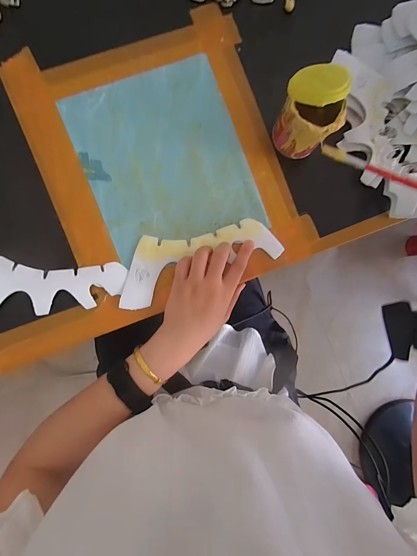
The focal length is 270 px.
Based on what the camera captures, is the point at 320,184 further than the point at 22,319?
Yes

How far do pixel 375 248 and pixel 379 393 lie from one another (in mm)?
590

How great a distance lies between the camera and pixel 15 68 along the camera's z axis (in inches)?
13.53

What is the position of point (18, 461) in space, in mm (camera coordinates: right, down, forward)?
(-210, 203, 301)

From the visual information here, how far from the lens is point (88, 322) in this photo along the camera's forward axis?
1.134 ft

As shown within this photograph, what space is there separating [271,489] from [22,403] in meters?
1.182

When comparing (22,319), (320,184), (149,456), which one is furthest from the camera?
(320,184)

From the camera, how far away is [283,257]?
0.371 metres

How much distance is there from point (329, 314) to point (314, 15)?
96.2 cm

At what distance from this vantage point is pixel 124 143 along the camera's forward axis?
0.357 meters

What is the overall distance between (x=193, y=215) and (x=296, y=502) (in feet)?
1.002

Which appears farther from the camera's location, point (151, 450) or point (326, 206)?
point (326, 206)

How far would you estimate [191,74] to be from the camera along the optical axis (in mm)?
362

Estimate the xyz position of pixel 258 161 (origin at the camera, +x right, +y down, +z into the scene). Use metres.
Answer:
(0.068, -0.159, 0.370)

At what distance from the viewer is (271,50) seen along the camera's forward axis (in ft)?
1.903

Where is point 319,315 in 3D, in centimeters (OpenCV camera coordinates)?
(46.0, 15.6, 113.1)

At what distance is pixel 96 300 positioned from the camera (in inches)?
13.64

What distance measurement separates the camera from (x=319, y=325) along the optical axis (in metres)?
1.130

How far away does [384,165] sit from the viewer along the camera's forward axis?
1.224 ft

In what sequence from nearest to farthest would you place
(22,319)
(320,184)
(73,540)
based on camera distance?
(73,540) → (22,319) → (320,184)

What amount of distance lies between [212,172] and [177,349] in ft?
0.766

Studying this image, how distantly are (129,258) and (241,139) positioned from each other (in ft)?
0.722

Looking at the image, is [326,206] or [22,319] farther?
[326,206]
